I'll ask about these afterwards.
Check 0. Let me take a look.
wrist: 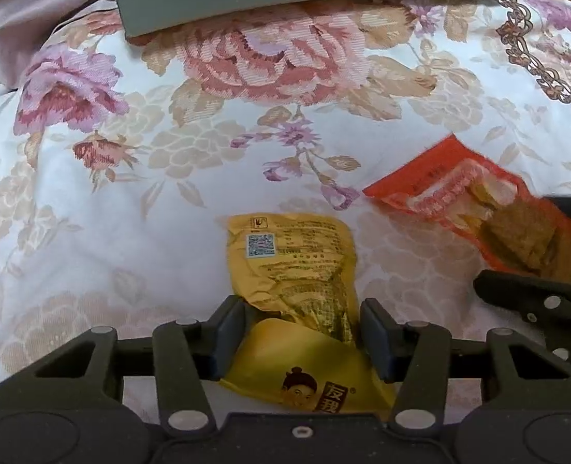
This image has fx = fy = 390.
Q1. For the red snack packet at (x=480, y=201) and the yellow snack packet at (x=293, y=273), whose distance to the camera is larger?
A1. red snack packet

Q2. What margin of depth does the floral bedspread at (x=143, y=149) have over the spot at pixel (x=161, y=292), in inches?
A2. 3.2

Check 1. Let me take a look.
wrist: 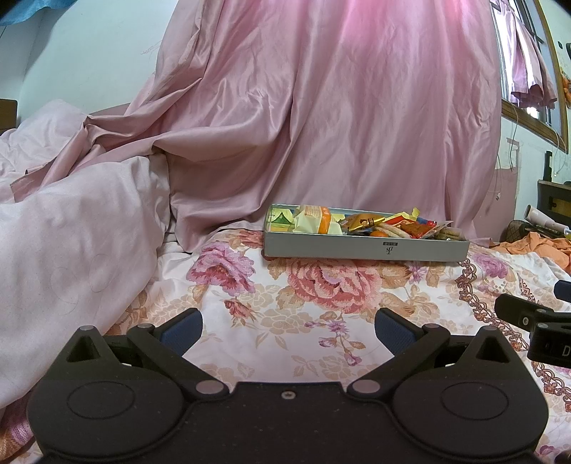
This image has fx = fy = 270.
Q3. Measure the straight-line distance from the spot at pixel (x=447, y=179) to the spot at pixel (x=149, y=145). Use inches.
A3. 33.2

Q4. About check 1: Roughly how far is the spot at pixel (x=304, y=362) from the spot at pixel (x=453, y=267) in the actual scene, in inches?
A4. 12.6

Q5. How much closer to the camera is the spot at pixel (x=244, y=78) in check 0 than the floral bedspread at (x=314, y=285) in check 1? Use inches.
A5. 4.7

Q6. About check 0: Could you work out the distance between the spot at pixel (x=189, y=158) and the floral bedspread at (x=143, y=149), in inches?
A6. 1.5

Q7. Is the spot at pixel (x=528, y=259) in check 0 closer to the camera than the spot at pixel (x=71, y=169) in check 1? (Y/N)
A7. Y

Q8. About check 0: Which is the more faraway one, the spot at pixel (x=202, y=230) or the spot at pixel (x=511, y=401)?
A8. spot at pixel (x=202, y=230)

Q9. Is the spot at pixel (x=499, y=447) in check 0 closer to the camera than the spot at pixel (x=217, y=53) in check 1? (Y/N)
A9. Y

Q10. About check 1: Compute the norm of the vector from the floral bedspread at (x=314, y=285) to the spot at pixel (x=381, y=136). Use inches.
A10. 17.9

